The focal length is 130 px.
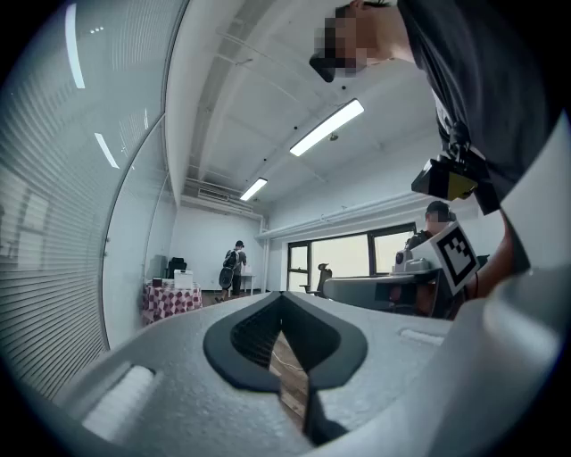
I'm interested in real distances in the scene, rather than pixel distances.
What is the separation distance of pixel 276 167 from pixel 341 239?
2.32 meters

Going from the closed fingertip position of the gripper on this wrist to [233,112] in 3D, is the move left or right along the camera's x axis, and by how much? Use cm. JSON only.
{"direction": "left", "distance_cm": 89.0}

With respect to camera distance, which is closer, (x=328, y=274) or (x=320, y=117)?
(x=320, y=117)

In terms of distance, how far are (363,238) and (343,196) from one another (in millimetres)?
1023

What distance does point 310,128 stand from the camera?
6.563ft

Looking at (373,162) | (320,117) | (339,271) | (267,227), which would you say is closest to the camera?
(320,117)

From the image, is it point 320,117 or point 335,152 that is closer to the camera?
point 320,117

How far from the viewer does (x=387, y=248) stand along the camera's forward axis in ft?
7.49

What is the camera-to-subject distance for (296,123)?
2040 mm

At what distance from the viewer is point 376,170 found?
2.26 metres

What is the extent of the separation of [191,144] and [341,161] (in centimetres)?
341.1

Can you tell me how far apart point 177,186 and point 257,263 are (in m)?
3.54

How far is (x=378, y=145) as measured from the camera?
2.08m

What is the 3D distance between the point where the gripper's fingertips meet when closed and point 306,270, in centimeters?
383.3

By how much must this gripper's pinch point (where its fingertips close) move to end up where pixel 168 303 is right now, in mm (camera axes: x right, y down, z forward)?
(-1484, 910, 1139)

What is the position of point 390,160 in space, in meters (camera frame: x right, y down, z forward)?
(2.035, -1.294, 2.049)

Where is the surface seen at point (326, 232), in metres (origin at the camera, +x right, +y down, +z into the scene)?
(1.037, 0.137, 3.299)

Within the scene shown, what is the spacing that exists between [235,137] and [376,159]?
2.90 metres

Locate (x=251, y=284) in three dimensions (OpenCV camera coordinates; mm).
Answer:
(-1151, 1959, 4327)

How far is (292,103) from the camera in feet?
5.50

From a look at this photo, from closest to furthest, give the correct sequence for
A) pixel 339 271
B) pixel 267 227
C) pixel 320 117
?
pixel 320 117 → pixel 339 271 → pixel 267 227

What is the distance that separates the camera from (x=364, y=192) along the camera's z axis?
2431mm

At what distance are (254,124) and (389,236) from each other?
3352 mm

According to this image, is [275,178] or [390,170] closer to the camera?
[390,170]

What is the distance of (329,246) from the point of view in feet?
11.01

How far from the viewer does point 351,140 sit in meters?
2.15

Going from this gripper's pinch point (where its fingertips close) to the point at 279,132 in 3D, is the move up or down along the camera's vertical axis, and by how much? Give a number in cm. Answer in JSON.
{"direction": "up", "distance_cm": 184.1}
